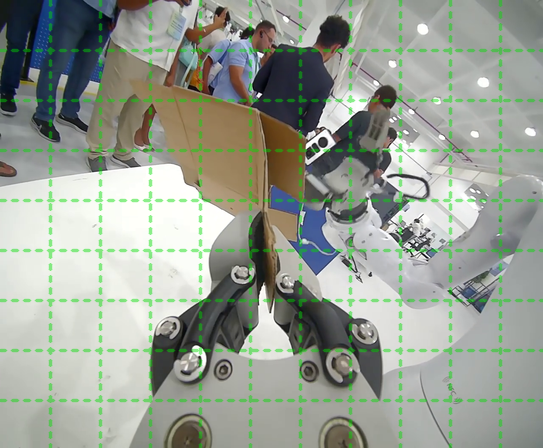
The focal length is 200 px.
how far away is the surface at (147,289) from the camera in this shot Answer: 33.7 cm, roughly.
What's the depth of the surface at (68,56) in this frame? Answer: Estimated at 127.0 cm.
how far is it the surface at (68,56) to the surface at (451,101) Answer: I get 664.6 cm.
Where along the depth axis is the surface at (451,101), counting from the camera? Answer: It's about 427.3 cm away.
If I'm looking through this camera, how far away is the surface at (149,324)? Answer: The camera is 29.8 cm from the surface at (149,324).
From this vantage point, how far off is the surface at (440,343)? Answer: I'd estimate 304.7 cm.
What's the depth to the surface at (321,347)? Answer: About 6.3 cm from the camera.
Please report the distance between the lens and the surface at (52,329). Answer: Close to 22.5 cm.
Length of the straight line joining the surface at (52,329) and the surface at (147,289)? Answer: ~12.9 cm
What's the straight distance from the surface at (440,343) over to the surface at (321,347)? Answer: That's roughly 447.0 cm.
